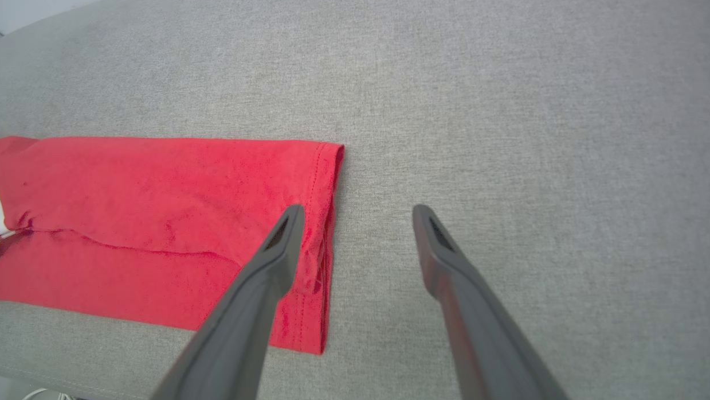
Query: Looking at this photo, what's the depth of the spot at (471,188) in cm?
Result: 19 cm.
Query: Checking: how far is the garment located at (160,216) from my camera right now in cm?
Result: 21 cm.
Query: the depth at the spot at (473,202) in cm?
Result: 19 cm.
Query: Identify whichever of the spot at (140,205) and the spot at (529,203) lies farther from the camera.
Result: The spot at (140,205).
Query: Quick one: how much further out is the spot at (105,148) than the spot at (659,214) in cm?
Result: 8 cm.
